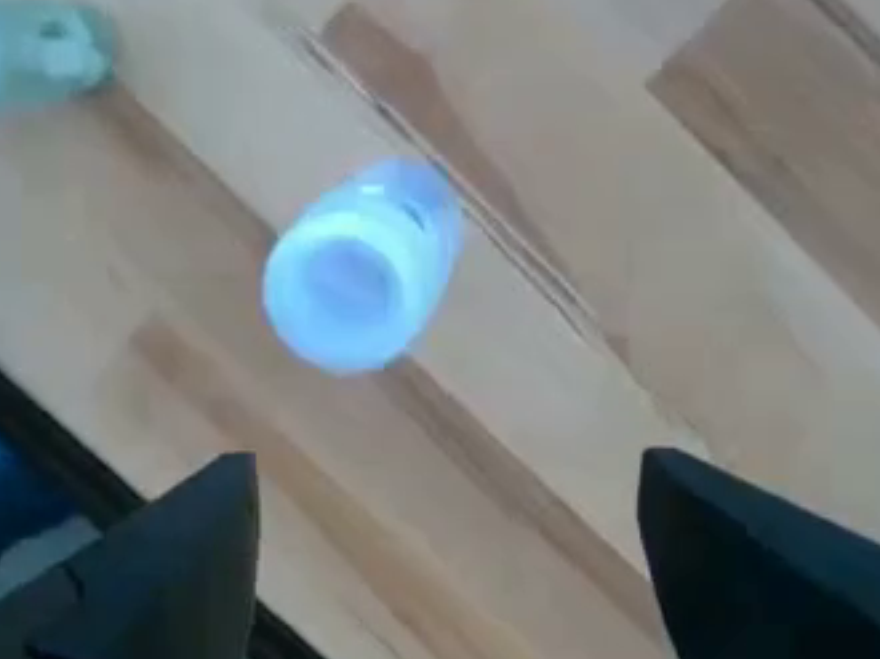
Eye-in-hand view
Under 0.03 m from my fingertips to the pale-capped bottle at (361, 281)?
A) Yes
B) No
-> B
